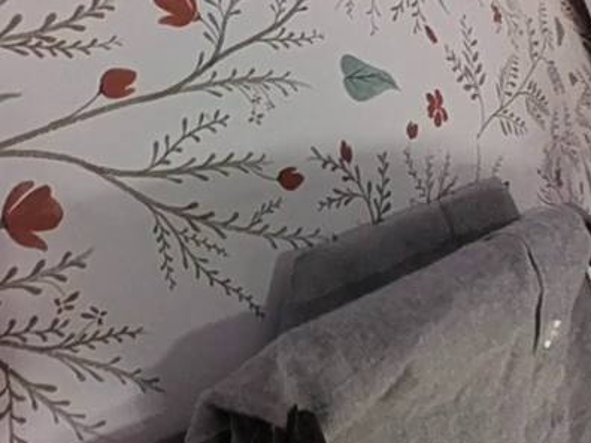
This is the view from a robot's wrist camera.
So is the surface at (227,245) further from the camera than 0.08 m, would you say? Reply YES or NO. YES
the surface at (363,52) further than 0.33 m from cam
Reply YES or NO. NO
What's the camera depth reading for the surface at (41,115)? 0.112 m
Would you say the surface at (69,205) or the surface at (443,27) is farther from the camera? The surface at (443,27)
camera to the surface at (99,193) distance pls 0.121 m
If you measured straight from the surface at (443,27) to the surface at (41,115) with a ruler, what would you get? 0.191 m
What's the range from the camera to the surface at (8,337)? 0.104 m
